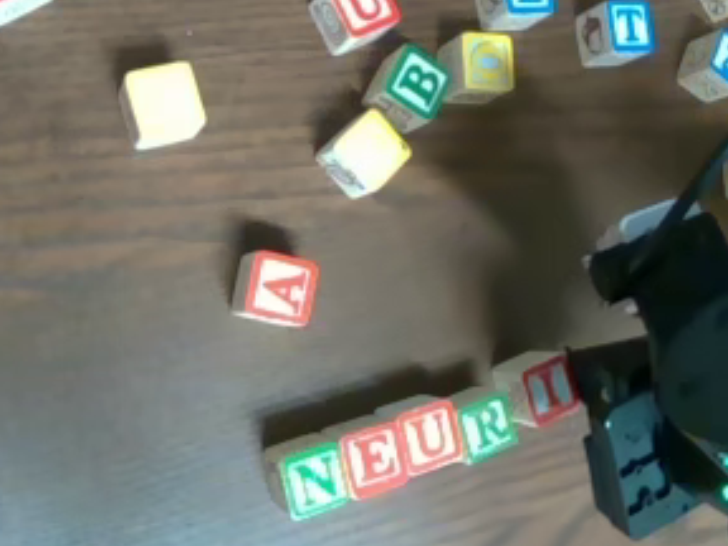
1. After a left-right mirror of this image, would the yellow cube at pixel (x=160, y=102) sit in the left or right half?
right
2. I want a half-size crop that includes the yellow cube at pixel (x=160, y=102). Which half do I discard, left or right?
right
3. Relative to the blue-lettered cube at pixel (x=615, y=36), is steering to the right a move toward or away from it?
toward
